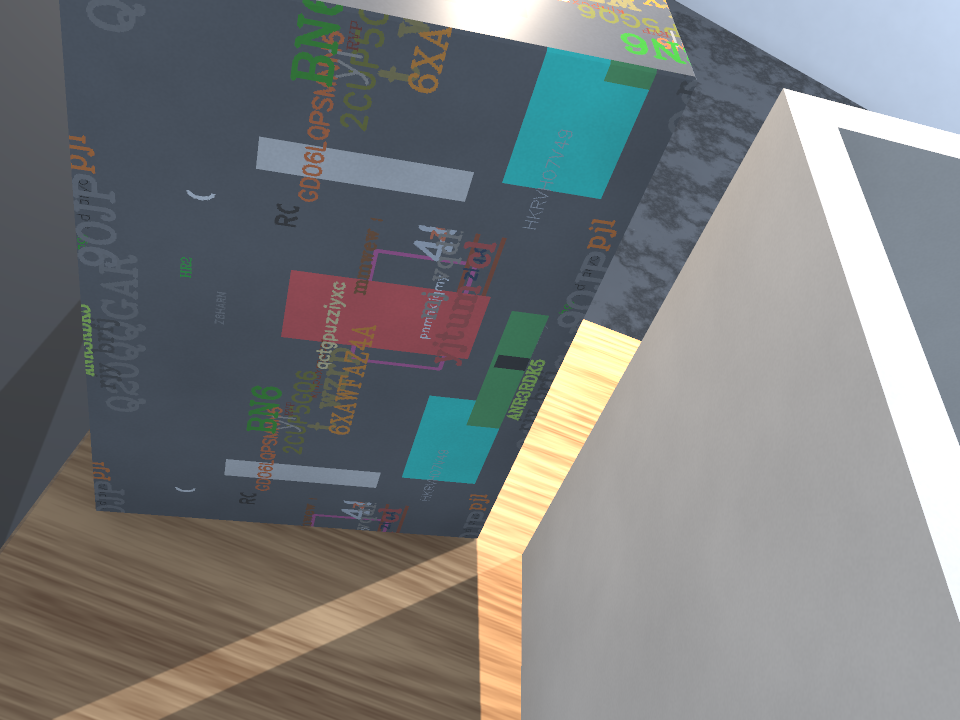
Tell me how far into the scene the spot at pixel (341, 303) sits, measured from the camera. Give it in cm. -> Roughly 27.8 cm.
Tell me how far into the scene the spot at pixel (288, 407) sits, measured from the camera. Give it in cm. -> Roughly 31.2 cm.
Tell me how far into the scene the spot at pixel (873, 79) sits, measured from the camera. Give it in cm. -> Roughly 261.0 cm.
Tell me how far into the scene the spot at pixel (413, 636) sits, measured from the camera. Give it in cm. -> Roughly 34.9 cm.
